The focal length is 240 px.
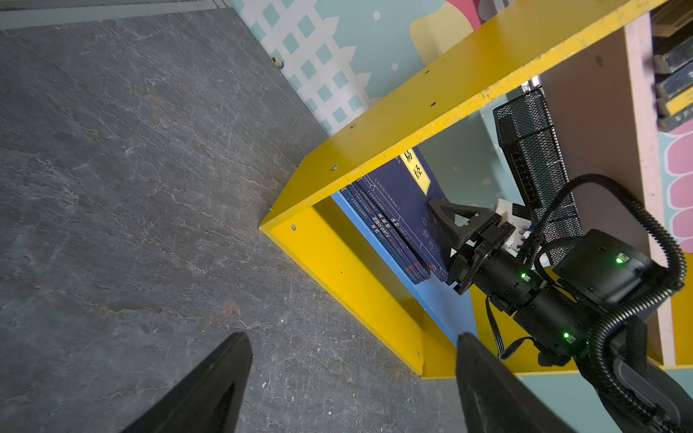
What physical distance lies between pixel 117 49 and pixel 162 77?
0.04 meters

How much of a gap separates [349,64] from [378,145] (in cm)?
38.2

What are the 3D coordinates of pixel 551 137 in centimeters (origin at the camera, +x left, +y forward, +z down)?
(-32.8, 39.7, -11.1)

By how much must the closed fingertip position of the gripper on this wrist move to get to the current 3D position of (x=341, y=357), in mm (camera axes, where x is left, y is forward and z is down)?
(14, 298, 173)

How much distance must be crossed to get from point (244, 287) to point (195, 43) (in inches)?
14.16

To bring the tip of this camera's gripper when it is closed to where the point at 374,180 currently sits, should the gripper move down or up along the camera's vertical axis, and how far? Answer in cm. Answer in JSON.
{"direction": "up", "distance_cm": 8.2}

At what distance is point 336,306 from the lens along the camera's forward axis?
42.2cm

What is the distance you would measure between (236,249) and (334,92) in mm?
436

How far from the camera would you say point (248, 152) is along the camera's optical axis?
1.268 feet

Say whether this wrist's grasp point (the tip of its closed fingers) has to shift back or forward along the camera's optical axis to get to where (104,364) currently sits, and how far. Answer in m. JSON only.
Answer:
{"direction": "forward", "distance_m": 0.096}

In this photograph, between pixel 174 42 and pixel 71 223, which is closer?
pixel 71 223

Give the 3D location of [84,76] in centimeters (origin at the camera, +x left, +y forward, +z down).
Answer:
(27.3, 24.7, -12.7)

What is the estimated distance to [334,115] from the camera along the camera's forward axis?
62.6 centimetres

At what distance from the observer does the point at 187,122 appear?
32.0 cm

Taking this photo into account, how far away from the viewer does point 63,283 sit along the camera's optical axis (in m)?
0.19

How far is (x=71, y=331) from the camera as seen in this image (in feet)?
0.60

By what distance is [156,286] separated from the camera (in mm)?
232

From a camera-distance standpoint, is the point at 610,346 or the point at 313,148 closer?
the point at 610,346

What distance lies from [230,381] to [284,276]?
286 millimetres

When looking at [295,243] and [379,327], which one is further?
[379,327]

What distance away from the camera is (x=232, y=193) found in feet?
1.11

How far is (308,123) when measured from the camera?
0.56 m

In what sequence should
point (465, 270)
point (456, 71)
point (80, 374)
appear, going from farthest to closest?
point (465, 270)
point (456, 71)
point (80, 374)

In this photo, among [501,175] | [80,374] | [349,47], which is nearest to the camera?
[80,374]

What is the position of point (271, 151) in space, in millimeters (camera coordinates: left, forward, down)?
(141, 429, -97)

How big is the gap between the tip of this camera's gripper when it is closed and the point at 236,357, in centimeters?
4.1

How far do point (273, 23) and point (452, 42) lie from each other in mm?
385
